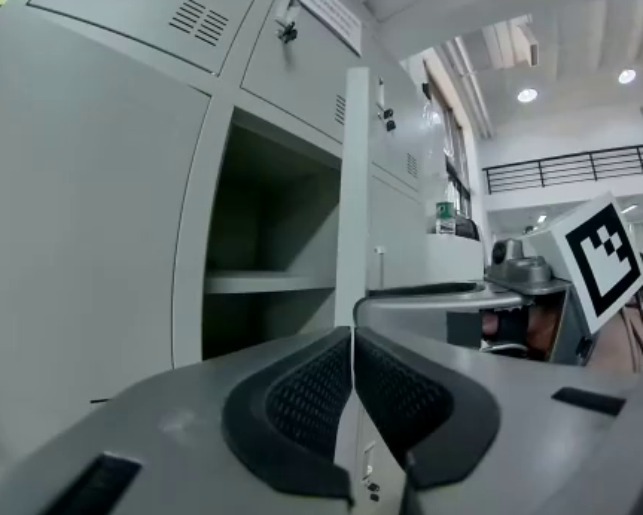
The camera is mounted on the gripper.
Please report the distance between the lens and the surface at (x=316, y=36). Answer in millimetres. The surface at (x=316, y=36) sits about 303 mm away.
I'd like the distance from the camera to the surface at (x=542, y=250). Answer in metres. Its depth is about 0.106 m.
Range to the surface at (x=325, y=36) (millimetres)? That's 318 mm.
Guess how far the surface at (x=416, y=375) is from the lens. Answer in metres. Looks like 0.069 m.
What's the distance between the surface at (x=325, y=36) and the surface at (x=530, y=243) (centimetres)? That's roughly 49.6 cm.
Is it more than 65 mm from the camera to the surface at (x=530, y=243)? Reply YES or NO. YES
